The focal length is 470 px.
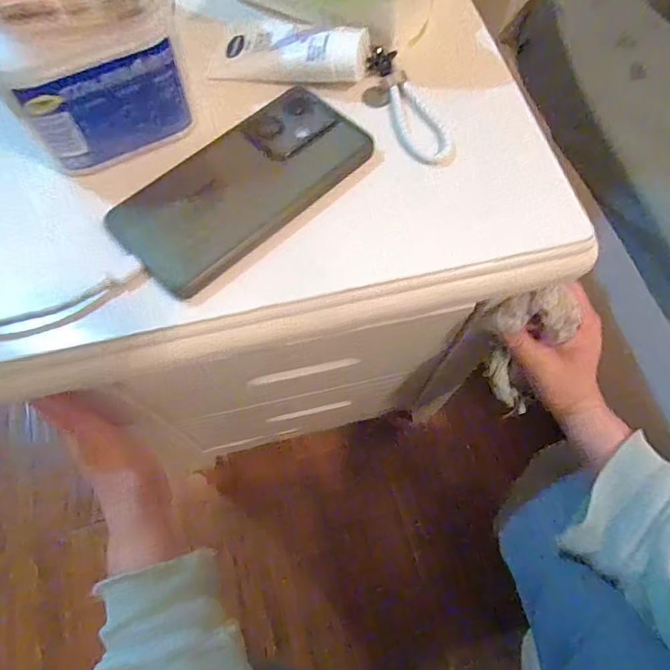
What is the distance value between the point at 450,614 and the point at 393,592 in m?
0.08

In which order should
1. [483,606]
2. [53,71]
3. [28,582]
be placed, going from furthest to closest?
[28,582], [483,606], [53,71]

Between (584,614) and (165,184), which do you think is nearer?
(165,184)

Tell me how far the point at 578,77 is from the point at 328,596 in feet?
2.37

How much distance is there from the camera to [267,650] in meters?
0.66

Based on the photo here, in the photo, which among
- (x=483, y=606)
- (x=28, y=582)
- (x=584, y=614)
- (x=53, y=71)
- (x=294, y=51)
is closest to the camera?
(x=53, y=71)

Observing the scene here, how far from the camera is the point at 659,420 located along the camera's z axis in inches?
19.25

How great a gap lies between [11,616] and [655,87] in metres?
1.07

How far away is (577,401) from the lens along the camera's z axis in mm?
387

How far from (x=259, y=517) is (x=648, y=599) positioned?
522 mm

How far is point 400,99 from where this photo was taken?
13.17 inches

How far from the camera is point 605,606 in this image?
386 millimetres

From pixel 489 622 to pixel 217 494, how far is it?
430 millimetres

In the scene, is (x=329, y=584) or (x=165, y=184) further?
(x=329, y=584)

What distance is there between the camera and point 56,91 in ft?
0.85

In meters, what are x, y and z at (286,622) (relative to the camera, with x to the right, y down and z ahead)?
(-0.069, 0.408, 0.675)

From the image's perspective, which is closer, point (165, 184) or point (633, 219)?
point (165, 184)

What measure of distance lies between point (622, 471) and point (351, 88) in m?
0.36

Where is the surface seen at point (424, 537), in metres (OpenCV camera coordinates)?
(0.135, 0.306, 0.717)

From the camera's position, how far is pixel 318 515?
73.5cm

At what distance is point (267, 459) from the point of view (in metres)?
0.75

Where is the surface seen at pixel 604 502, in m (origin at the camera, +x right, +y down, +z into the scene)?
(0.208, 0.129, 0.367)

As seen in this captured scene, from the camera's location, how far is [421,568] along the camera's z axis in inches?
27.66
